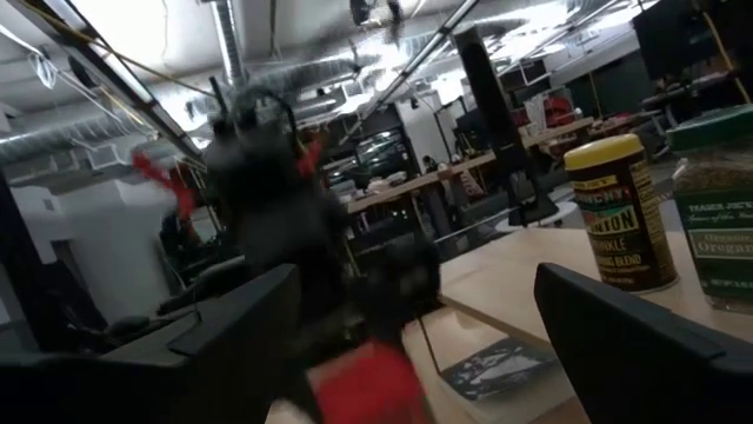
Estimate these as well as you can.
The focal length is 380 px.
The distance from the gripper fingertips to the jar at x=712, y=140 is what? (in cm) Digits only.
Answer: 19.2
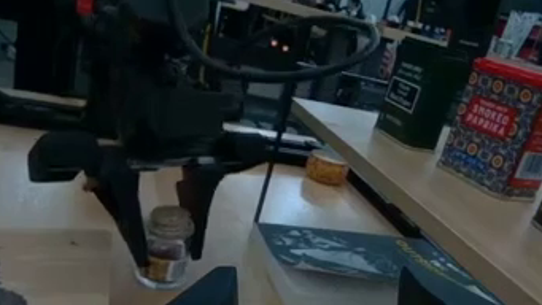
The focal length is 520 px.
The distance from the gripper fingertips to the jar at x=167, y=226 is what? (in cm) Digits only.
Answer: 31.2
